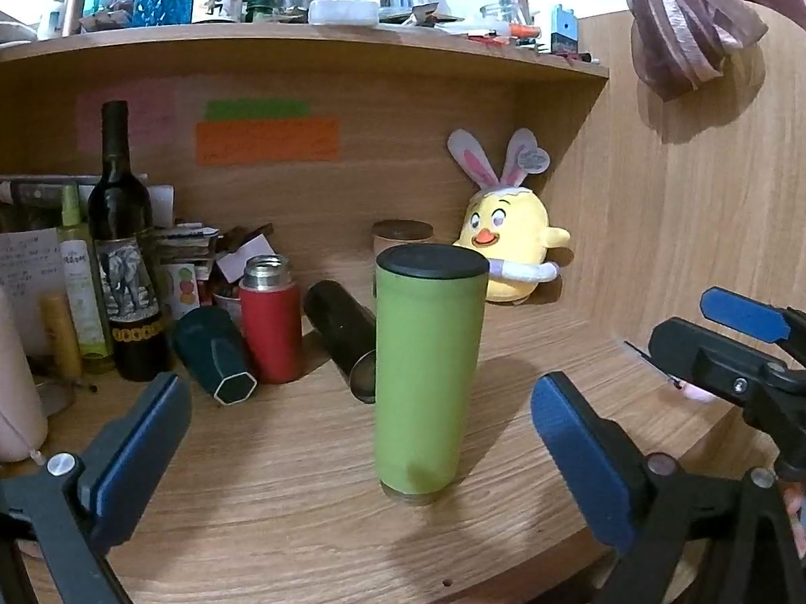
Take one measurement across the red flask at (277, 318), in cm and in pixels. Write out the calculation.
Real size ≈ 5.8 cm
Edge pixels: (242, 320), (300, 318)
Size in the image = √((300 - 242)² + (320 - 318)²) = 58 px
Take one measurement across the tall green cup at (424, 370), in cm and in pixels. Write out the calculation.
Real size ≈ 5.8 cm
Edge pixels: (376, 370), (474, 371)
Size in the image = √((474 - 376)² + (371 - 370)²) = 98 px
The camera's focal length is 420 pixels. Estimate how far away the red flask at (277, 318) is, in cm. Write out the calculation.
Depth = focal length · real size / size in the image = 420 · 5.8 / 58 = 42.0 cm
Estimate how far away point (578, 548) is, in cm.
22.1
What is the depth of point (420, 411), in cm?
23.4
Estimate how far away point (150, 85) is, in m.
0.481
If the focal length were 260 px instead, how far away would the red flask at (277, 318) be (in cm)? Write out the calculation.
Depth = focal length · real size / size in the image = 260 · 5.8 / 58 = 26.0 cm
